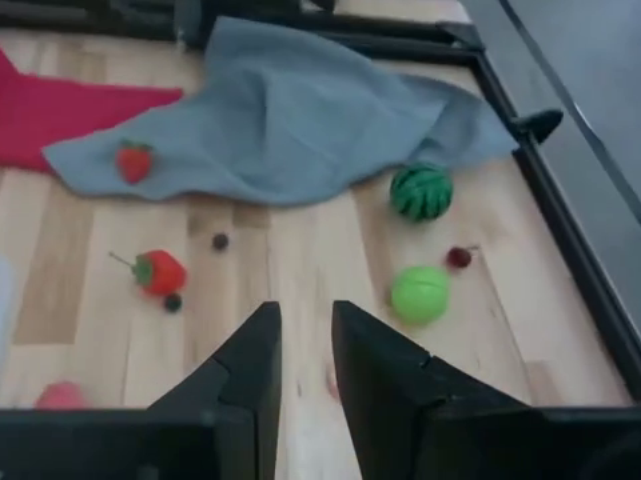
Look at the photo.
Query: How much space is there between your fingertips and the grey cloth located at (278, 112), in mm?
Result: 397 mm
